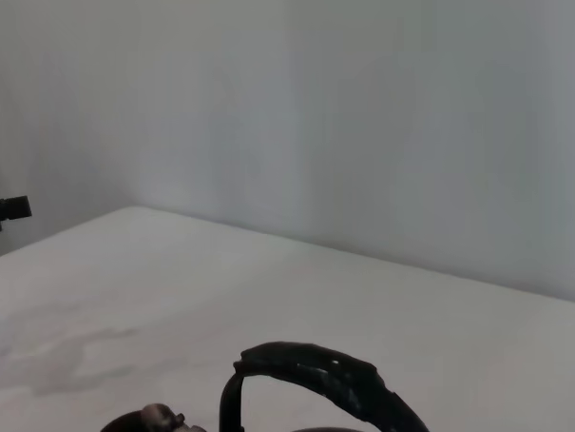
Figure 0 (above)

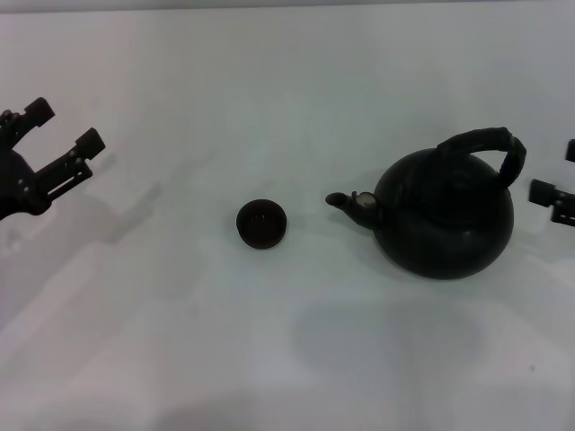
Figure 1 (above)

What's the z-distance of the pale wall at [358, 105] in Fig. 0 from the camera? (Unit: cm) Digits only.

60.9

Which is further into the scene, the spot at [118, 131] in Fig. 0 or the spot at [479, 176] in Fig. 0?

spot at [118, 131] in Fig. 0

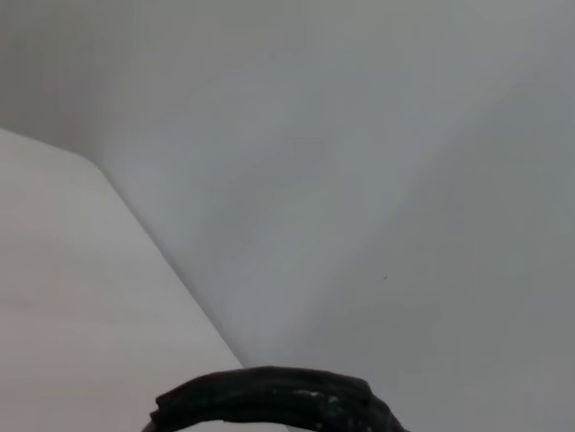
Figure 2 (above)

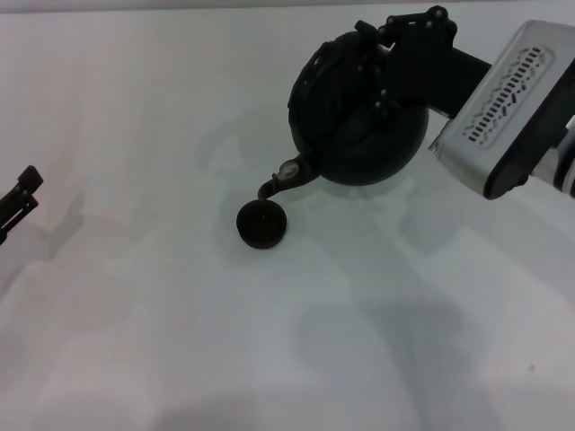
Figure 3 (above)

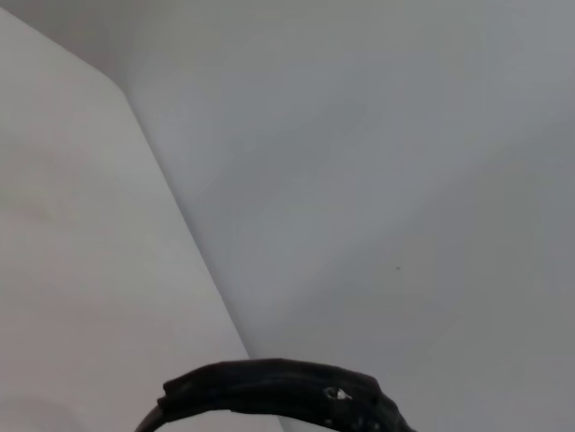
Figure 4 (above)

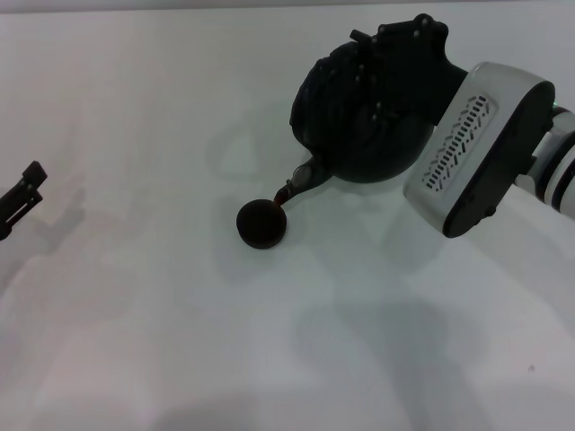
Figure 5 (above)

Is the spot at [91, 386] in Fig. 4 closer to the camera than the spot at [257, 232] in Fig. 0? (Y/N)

Y

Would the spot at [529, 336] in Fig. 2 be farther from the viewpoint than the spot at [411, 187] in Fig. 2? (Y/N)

N

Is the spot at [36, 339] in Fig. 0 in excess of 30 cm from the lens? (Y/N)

Y

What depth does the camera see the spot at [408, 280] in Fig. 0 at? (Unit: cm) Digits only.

59.4

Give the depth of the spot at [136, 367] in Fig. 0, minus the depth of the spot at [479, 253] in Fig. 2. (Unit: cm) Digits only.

8.1

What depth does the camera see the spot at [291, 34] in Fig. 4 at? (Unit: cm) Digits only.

63.2

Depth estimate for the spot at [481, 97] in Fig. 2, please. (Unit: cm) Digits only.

46.6

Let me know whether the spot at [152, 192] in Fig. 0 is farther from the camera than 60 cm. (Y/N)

Y

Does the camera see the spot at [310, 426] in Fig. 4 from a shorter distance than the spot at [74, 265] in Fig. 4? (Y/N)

N

